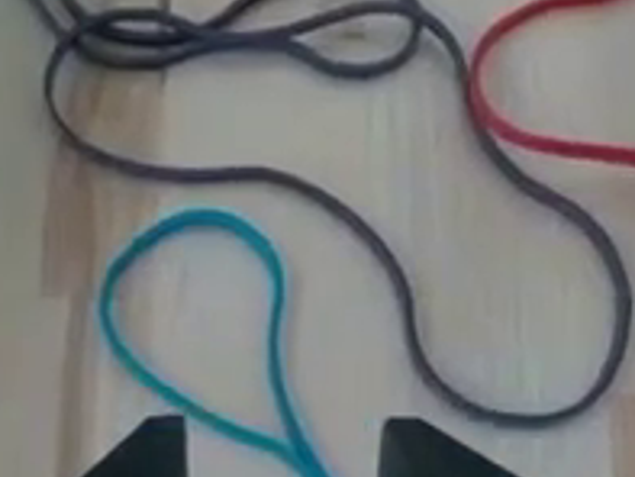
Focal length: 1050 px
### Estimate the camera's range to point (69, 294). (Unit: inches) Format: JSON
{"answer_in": 8.0}

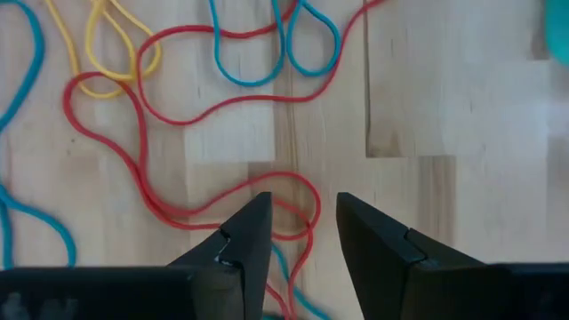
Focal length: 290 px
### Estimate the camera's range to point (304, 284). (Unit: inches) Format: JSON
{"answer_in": 5.6}

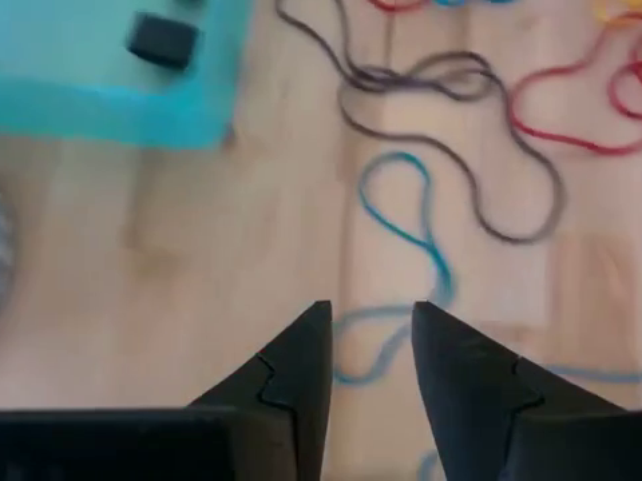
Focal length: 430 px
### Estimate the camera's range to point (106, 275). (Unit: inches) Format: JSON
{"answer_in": 8.9}

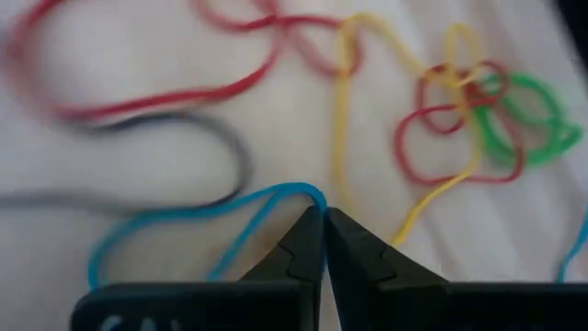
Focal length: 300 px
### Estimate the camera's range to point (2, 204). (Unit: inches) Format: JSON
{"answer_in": 2.5}

